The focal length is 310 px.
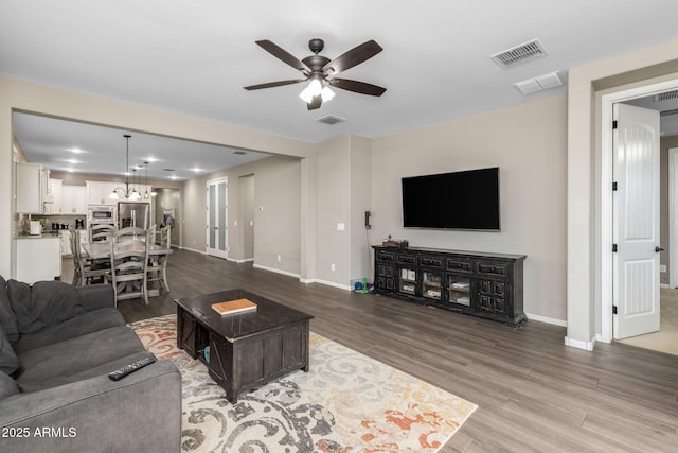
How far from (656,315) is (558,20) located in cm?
337

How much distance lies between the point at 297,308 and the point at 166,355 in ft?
6.15

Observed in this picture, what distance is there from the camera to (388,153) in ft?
18.6

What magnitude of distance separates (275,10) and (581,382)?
146 inches

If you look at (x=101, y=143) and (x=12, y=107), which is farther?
(x=101, y=143)

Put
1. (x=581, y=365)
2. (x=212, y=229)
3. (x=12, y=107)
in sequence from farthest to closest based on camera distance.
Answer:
(x=212, y=229) → (x=12, y=107) → (x=581, y=365)

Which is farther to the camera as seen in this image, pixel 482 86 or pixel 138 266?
pixel 138 266

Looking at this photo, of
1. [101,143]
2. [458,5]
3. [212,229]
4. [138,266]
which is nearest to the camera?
[458,5]

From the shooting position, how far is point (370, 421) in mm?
2043

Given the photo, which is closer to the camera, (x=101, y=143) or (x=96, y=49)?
(x=96, y=49)

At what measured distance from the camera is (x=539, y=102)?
392 centimetres

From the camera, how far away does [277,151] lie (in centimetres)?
573

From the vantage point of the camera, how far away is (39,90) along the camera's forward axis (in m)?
3.51

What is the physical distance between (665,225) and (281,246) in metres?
7.34

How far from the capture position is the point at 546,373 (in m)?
2.65

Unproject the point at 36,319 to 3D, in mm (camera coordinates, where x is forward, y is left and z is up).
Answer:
(2398, 2305, -710)

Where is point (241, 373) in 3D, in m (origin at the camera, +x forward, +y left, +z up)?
(2.27, 0.71, -1.06)

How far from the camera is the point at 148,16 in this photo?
2361 mm

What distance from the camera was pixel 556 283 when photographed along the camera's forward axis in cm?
384

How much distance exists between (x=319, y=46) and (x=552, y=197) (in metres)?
3.26

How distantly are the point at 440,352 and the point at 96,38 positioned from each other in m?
4.15

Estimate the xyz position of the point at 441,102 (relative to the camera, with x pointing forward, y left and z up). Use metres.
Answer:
(4.09, -1.33, 1.61)

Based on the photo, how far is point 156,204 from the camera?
45.2 feet
